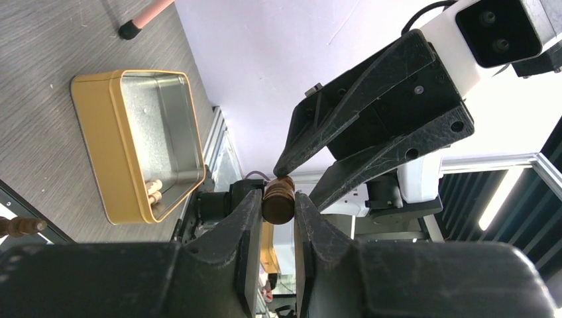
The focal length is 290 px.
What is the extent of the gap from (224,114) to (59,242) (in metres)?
0.58

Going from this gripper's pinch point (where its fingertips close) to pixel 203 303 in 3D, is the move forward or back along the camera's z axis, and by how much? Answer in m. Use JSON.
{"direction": "back", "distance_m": 0.104}

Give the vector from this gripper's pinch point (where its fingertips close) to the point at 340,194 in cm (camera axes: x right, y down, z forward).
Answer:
(4.1, 0.4, 3.3)

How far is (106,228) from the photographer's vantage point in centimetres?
33.9

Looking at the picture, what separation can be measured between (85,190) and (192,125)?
0.21m

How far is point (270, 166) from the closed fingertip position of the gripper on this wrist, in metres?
0.79

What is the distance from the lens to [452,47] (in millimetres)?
185

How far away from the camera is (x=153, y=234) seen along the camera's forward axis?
0.43m

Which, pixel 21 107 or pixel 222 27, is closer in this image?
pixel 21 107

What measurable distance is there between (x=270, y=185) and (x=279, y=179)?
0.037ft

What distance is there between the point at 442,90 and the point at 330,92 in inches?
2.93

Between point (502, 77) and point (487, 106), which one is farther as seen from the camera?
point (487, 106)

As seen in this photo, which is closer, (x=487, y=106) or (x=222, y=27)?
(x=222, y=27)

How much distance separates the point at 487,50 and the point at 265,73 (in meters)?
0.58

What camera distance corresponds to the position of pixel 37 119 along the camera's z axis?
0.871ft

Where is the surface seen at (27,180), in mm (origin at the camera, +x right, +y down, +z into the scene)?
(-225, 19, 251)

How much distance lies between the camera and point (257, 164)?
0.94 meters

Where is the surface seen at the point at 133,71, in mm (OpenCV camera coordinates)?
(-166, -99, 321)

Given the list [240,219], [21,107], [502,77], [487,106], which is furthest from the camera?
[487,106]

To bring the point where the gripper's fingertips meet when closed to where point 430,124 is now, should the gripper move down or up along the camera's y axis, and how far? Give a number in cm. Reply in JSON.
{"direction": "up", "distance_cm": 4.1}

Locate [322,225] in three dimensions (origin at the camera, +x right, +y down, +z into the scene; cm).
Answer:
(1.4, 2.2, 9.4)

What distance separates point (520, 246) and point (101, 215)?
345.9cm

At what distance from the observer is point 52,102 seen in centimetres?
28.2

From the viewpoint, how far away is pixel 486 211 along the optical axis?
3.01 metres

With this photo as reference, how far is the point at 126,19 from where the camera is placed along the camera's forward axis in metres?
0.41

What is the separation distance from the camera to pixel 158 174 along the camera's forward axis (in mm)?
455

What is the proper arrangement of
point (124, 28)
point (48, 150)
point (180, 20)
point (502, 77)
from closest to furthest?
point (48, 150)
point (124, 28)
point (180, 20)
point (502, 77)
